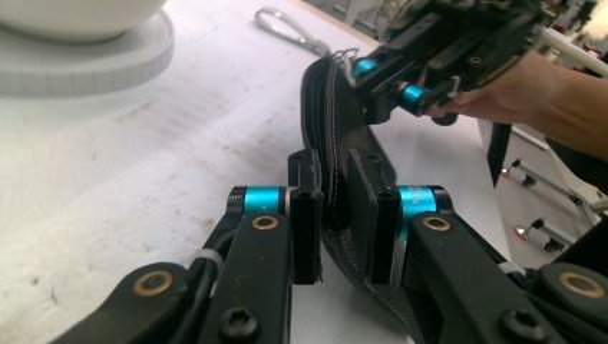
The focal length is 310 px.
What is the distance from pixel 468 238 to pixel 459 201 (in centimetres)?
20.3

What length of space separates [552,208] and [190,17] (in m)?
2.739

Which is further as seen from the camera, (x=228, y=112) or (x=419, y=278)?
(x=228, y=112)

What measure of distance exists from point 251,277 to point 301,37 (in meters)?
0.353

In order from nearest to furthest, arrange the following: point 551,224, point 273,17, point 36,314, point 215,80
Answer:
point 36,314 < point 215,80 < point 273,17 < point 551,224

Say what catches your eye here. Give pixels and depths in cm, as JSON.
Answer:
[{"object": "metal clip", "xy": [287, 27], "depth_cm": 37.8}, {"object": "wallet", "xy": [336, 122], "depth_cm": 13.4}]

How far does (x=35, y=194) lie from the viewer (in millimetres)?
127

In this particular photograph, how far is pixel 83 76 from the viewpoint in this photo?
0.558ft

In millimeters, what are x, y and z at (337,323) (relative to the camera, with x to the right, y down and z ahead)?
(15, 67, 138)

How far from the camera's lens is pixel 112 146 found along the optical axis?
0.158 metres

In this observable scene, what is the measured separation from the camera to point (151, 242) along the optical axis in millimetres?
131

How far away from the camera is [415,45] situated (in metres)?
0.200

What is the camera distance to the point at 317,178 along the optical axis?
9.1 centimetres

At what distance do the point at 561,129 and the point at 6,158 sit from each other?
1.225ft

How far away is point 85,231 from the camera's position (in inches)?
4.89

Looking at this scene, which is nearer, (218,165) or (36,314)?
(36,314)

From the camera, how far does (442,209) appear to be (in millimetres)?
83

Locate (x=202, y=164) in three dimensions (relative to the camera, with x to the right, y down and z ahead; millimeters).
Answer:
(-56, -4, 173)
